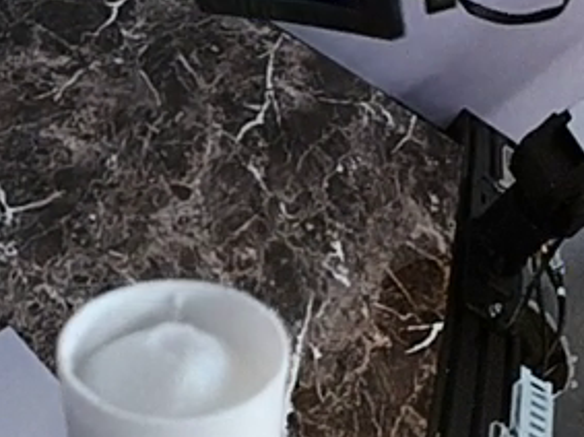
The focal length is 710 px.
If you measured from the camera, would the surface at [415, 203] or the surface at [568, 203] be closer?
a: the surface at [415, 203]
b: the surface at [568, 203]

b

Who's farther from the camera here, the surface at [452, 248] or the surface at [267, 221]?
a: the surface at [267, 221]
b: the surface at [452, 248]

b

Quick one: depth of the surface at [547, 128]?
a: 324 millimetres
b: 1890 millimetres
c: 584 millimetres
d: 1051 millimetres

c

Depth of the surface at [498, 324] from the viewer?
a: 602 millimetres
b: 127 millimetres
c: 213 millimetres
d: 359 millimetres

a

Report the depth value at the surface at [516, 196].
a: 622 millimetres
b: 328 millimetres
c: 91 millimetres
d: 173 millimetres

a

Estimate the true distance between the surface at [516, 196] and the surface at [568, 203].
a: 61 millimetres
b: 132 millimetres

a

